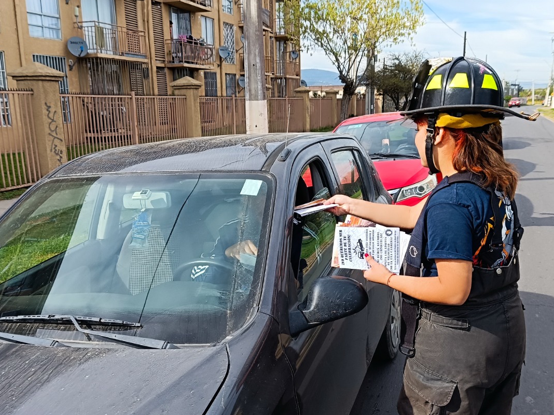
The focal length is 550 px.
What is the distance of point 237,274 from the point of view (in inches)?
82.2

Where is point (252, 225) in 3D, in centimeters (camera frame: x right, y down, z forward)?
(-10, 7, 225)

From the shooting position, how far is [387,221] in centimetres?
251

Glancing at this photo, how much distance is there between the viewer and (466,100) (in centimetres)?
203

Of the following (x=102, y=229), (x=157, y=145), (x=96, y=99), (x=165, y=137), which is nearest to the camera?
(x=102, y=229)

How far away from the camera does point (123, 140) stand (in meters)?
14.1

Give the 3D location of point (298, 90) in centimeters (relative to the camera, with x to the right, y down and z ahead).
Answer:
(103, -559, 2670)

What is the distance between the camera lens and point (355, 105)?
37.4 m

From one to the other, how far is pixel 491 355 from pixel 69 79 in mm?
22035

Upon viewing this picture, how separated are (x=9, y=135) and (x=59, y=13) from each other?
12.5m

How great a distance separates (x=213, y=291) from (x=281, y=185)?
60 cm

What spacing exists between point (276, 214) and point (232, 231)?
0.19m

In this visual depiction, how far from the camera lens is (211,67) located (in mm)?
30626

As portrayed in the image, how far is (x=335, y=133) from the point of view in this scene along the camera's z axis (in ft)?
12.8

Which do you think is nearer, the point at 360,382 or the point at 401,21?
the point at 360,382

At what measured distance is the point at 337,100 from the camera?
106 feet

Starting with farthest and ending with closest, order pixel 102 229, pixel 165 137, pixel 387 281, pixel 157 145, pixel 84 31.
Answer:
pixel 84 31, pixel 165 137, pixel 157 145, pixel 102 229, pixel 387 281

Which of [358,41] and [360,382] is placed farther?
[358,41]

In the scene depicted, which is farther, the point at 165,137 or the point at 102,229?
the point at 165,137

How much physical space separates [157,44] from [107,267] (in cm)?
2638

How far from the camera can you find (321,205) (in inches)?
95.4

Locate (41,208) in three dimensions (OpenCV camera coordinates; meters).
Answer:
(-1.17, 0.00, 2.75)

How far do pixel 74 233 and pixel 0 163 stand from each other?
29.6ft
